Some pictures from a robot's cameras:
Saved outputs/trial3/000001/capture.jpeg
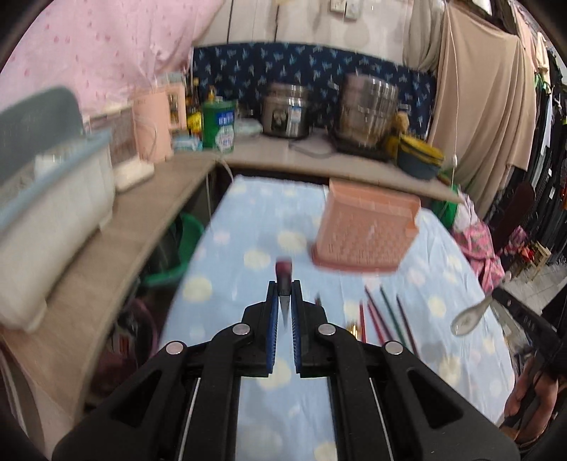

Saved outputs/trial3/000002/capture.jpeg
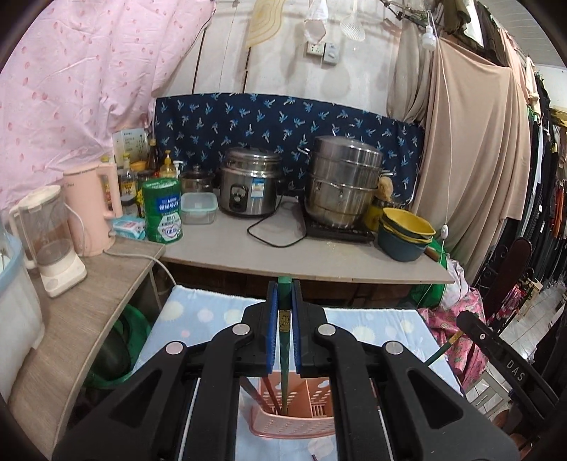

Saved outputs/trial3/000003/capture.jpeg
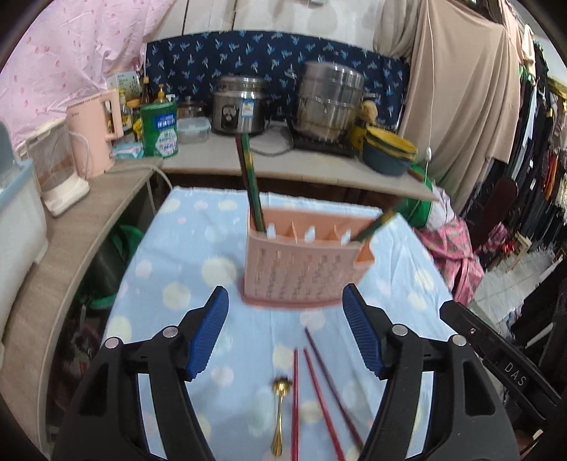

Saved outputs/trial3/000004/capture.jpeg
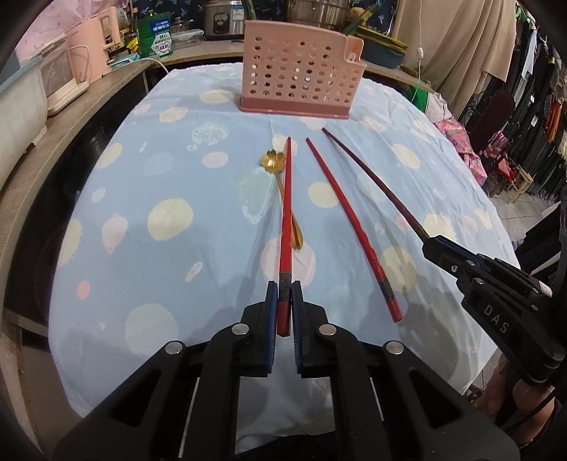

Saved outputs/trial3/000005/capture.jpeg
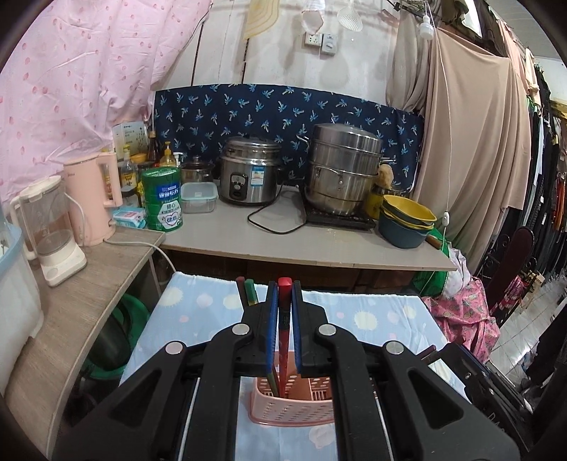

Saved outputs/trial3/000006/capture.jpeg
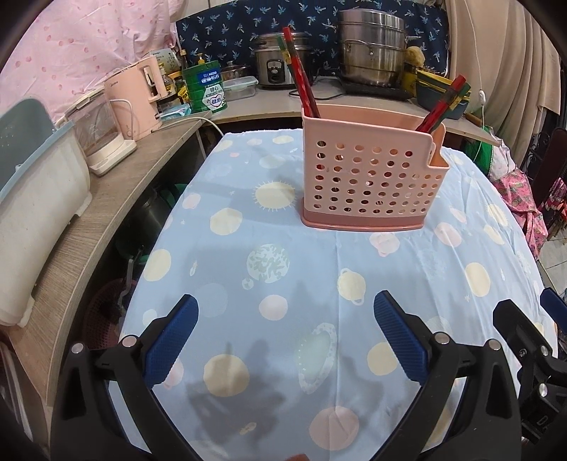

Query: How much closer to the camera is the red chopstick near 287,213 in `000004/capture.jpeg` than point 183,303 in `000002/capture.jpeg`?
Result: 10.0 in
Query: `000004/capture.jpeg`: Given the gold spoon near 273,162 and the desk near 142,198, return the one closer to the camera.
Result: the desk
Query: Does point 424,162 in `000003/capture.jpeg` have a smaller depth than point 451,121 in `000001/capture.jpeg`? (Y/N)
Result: N
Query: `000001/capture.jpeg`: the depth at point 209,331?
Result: 10.7 in
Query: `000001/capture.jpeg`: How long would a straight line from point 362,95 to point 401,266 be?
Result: 27.8 in
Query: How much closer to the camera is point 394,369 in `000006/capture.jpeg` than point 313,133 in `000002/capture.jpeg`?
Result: 32.0 in
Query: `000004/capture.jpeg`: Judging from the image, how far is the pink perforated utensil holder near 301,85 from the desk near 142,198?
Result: 10.2 in
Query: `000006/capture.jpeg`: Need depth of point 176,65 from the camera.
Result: 32.6 in
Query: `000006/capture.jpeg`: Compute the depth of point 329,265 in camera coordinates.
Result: 9.8 in
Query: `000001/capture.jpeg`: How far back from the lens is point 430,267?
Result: 16.6 in
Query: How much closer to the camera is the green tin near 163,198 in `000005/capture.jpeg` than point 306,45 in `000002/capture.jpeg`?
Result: 11.6 in
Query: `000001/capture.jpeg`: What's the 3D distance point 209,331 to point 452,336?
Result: 16.8 in
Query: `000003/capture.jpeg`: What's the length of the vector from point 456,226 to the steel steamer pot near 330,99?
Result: 33.1 in
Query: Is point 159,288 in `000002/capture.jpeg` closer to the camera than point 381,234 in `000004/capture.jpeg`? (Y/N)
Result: N
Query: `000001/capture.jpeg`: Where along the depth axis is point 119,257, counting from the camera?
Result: 11.3 in
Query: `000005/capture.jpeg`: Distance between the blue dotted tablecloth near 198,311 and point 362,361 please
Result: 16.4 in
